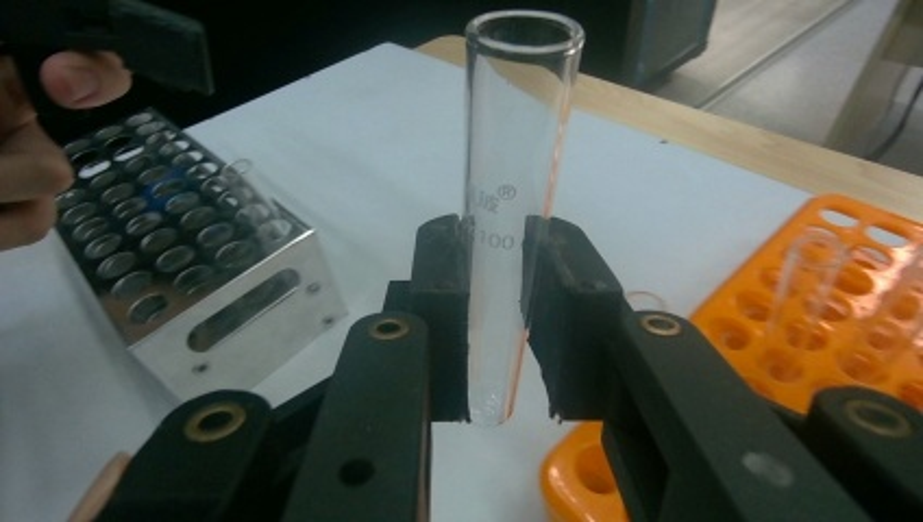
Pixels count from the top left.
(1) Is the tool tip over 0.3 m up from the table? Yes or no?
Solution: no
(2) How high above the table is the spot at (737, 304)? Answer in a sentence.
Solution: Its height is 0.047 m.
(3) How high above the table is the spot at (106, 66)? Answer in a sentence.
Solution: It's 0.175 m up.
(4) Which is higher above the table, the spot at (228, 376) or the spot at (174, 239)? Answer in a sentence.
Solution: The spot at (174, 239) is higher.
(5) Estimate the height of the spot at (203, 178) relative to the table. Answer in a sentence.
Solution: It's 0.073 m up.
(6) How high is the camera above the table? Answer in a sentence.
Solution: It's 0.235 m up.
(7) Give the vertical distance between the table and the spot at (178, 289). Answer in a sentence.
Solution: It's 0.072 m up.
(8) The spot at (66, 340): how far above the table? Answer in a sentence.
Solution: Its height is 0.000 m.
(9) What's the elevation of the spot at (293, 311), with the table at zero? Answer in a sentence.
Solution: Its height is 0.031 m.
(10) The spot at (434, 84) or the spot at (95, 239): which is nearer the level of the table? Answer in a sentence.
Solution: The spot at (434, 84) is lower.
